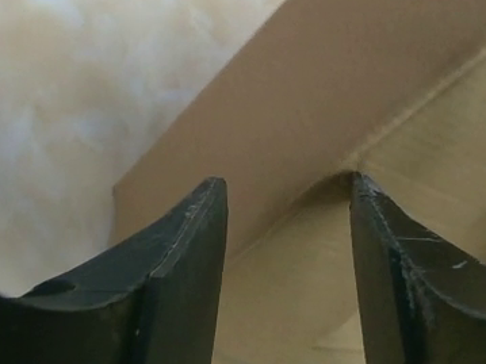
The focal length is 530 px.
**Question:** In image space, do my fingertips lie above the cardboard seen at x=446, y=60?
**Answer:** no

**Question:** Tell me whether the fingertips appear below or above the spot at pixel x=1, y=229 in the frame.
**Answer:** above

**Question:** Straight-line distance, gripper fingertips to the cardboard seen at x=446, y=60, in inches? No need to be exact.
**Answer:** 2 inches

